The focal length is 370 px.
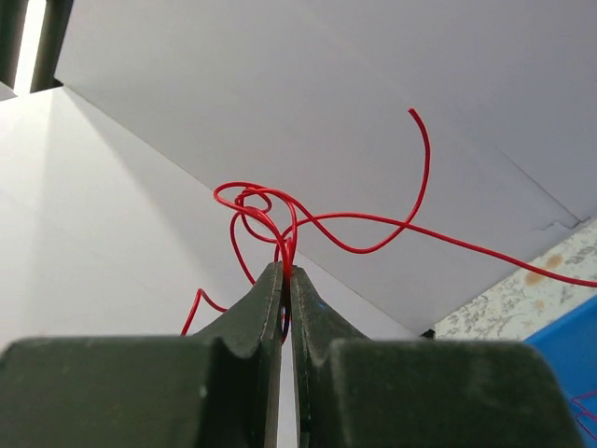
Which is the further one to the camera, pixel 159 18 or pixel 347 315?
pixel 347 315

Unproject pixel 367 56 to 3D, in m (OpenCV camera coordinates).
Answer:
(0.125, -0.281, 0.599)

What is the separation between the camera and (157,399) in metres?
0.030

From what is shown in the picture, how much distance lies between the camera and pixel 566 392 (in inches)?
17.89

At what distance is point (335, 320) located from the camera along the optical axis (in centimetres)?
8.7

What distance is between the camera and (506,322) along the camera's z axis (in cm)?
64.4

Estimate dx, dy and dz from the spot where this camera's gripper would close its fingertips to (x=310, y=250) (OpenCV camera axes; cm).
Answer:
(4.3, 3.3, 65.9)

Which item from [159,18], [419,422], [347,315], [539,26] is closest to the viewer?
[419,422]

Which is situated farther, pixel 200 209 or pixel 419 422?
pixel 200 209

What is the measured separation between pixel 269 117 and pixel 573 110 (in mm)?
497

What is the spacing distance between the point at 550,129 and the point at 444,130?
0.161 metres

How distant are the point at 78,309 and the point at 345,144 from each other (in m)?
0.502

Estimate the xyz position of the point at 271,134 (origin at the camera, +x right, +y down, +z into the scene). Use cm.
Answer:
(-3.7, -17.8, 70.5)

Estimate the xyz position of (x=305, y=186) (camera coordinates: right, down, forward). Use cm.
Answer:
(2.9, -8.3, 73.9)

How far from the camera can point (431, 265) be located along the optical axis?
2.466ft

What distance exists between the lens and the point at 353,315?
2.535ft

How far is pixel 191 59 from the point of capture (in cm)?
67.2

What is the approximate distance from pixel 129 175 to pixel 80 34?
300mm

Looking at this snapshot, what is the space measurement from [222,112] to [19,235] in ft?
1.304

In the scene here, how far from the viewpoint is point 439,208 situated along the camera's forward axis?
2.269ft

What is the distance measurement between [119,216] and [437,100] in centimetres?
56.2

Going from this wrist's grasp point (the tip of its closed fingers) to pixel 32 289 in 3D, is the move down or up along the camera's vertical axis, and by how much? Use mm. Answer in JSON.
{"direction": "down", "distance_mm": 60}

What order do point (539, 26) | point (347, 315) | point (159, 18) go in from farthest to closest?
point (347, 315) > point (159, 18) > point (539, 26)

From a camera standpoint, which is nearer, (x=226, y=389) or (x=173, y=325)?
(x=226, y=389)

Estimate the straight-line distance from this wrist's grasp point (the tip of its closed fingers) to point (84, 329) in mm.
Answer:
415

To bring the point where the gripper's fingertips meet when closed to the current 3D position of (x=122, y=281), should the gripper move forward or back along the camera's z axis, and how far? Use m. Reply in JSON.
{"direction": "forward", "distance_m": 0.379}

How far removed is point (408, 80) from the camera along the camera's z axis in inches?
23.66
